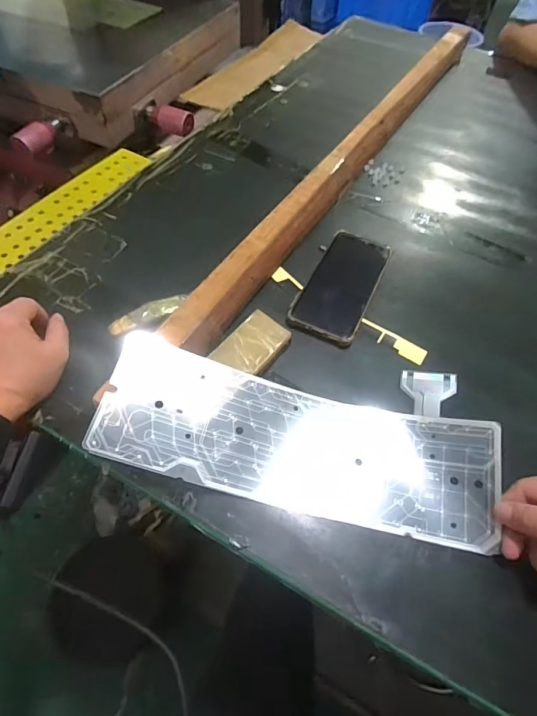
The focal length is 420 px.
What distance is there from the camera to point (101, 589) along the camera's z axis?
83.9 centimetres

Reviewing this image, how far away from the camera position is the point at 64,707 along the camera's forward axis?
84.8 centimetres

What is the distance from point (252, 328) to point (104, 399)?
6.32 inches

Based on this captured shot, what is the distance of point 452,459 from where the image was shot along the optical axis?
37.7 cm

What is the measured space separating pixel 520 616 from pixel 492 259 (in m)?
0.416

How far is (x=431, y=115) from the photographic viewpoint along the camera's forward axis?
2.529 feet

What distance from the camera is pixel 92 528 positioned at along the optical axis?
1.033 metres

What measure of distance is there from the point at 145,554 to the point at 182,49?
1.013m

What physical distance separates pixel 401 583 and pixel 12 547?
3.410ft

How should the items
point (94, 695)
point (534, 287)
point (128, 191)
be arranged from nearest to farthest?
point (534, 287)
point (128, 191)
point (94, 695)

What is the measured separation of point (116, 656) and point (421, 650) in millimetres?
837

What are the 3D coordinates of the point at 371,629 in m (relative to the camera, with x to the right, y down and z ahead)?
(0.076, 0.202, 0.309)

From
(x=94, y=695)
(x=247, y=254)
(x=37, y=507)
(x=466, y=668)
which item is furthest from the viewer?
(x=37, y=507)

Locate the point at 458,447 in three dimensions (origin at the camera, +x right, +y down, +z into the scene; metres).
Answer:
(0.173, 0.081, 0.379)

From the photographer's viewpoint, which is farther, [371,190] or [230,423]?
[371,190]

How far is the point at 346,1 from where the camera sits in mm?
2143

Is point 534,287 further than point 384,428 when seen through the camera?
Yes

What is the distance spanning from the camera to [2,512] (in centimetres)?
103.9

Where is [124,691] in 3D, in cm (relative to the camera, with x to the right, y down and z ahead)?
(-29.3, 67.9, 84.6)

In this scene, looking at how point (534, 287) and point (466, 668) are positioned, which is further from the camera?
point (534, 287)

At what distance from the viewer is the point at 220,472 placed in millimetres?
357

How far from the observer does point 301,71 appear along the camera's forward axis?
0.801 metres

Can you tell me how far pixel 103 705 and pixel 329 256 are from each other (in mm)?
981
